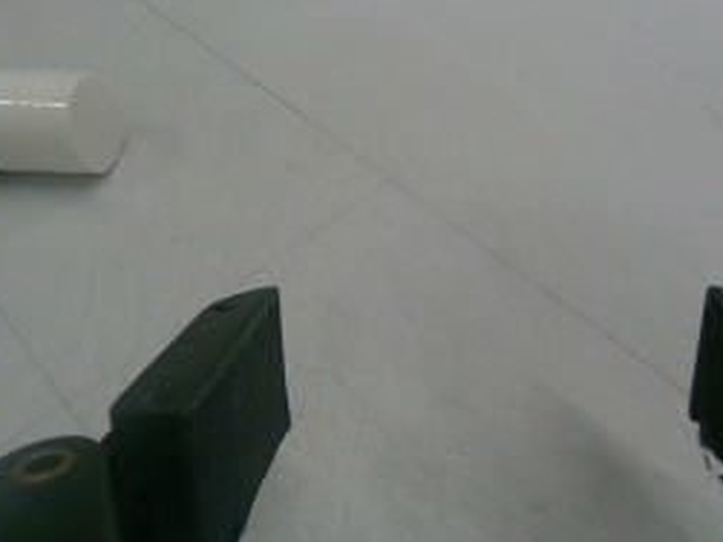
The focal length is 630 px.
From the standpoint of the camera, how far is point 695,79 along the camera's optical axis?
0.604ft

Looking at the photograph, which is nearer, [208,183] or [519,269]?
[519,269]

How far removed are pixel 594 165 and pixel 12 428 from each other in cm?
14.9

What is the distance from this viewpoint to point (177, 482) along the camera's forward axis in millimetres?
67

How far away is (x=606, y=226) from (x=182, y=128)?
0.397 ft

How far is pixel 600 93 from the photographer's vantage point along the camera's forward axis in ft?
0.599

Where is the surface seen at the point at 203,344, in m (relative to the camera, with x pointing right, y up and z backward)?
(-0.019, -0.009, -0.080)

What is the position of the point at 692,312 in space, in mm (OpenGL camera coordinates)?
(75, -9, -134)

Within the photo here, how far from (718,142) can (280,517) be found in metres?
0.150

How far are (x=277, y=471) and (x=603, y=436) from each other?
0.064 meters

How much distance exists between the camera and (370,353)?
0.135 metres

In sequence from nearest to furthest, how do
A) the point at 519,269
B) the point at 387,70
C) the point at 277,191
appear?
the point at 519,269, the point at 277,191, the point at 387,70

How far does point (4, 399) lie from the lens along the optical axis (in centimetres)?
13.7

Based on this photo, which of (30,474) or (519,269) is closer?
(30,474)

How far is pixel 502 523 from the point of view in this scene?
0.110 meters

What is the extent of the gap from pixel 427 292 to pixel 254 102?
0.087m

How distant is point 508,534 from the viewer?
108mm

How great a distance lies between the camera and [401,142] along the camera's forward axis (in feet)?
0.577

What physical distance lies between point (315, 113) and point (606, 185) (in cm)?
8.5

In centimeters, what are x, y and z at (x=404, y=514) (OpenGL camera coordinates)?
(0.8, -4.5, -11.3)

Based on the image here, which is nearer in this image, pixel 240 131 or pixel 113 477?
pixel 113 477

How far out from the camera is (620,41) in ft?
0.650

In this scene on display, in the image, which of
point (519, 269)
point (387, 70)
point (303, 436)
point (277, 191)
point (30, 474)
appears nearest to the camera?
point (30, 474)
